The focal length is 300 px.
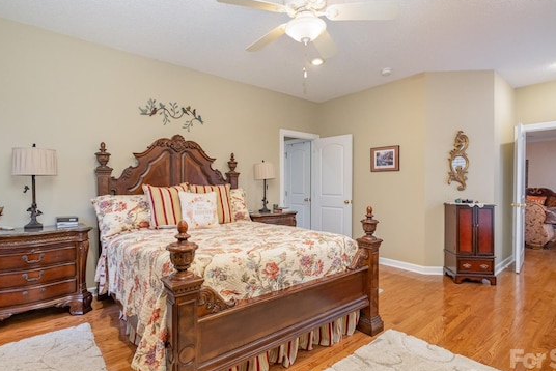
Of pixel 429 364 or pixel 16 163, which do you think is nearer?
pixel 429 364

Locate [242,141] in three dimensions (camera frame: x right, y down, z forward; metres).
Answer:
(-0.52, -0.65, 4.43)

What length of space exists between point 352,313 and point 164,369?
142 cm

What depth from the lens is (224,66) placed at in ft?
12.5

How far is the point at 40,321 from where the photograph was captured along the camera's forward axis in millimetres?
2640

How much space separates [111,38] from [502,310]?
4671 mm

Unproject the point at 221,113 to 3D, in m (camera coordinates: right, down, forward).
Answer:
(-0.78, -1.00, 4.22)

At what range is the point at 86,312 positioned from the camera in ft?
9.23

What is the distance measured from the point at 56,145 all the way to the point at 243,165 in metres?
2.20

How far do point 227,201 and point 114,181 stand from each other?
122 cm

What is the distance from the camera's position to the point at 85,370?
192cm

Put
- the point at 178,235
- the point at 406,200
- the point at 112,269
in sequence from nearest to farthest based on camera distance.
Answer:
the point at 178,235 → the point at 112,269 → the point at 406,200

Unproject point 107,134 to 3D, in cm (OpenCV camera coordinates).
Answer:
(-185, -56, 332)

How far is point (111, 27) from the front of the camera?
2.90 meters

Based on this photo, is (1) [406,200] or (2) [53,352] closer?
(2) [53,352]

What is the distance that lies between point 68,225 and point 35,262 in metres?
0.39

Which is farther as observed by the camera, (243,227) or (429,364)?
(243,227)

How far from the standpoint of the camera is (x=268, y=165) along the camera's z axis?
4.33 meters

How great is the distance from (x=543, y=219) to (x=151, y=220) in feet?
21.3

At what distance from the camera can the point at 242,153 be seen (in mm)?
4427

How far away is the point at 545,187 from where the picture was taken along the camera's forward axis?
8.39 metres

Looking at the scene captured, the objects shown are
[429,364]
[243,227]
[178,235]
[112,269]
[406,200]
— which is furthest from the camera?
[406,200]

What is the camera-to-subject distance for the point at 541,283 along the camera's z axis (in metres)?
3.47
